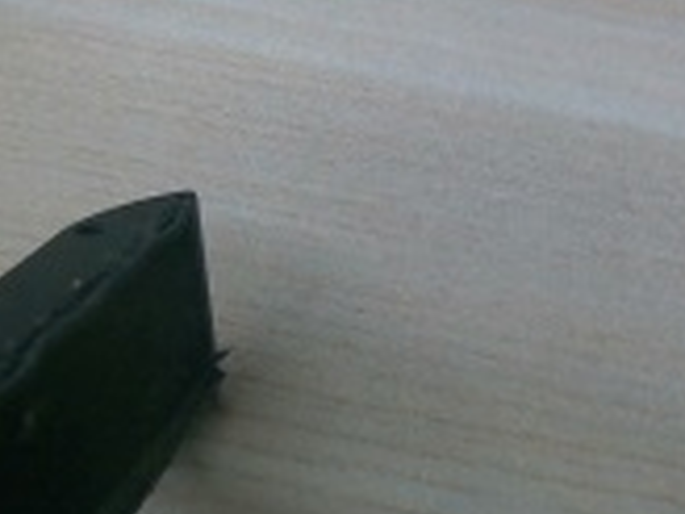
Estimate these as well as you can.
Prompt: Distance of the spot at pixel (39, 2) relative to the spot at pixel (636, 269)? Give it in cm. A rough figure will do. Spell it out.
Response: eleven centimetres

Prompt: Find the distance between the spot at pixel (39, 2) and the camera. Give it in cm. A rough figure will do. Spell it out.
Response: sixteen centimetres

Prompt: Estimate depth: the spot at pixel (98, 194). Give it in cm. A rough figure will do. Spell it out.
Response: fourteen centimetres

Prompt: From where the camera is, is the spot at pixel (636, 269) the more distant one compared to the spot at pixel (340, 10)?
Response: nope

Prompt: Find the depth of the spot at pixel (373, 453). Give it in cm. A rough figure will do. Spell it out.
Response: twelve centimetres

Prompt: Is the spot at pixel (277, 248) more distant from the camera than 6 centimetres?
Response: yep

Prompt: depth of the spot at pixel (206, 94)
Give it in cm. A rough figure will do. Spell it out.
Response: fifteen centimetres

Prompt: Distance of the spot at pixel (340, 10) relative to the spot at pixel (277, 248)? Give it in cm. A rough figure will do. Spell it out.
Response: four centimetres

